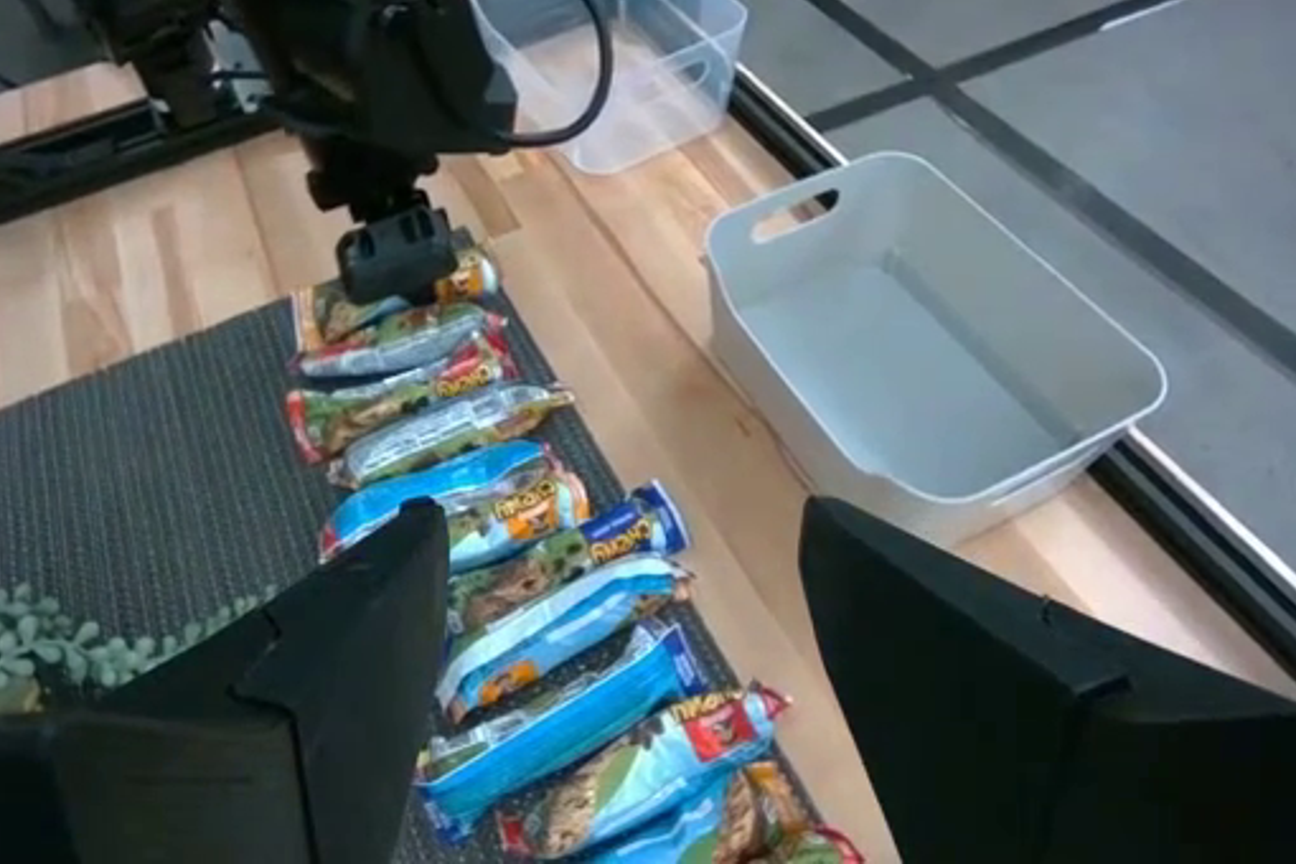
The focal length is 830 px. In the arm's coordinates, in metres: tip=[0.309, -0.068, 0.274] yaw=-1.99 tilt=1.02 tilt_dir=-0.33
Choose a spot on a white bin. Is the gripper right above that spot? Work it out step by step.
White bin: at (944, 379)
Spot straight below the gripper: below the picture
Error right in the picture ≈ 0.163 m
Error up in the picture ≈ 0.237 m
Picture right, in the arm's axes = (cos(yaw), sin(yaw)) = (cos(-1.99), sin(-1.99)) = (-0.407, -0.913)
Picture up, in the arm's axes = (-sin(yaw), cos(yaw)) = (0.913, -0.407)
Move = error right * picture right + error up * picture up = 0.163 * (-0.407, -0.913) + 0.237 * (0.913, -0.407) = (0.150, -0.245) m
Goal = tip + move = (0.309, -0.068) + (0.150, -0.245) = (0.459, -0.313) m
Distance to move = sqrt(0.150^2 + (-0.245)^2) = 0.287 m
Lined up (within 0.02 m)? 0.287 >= 0.02, so no
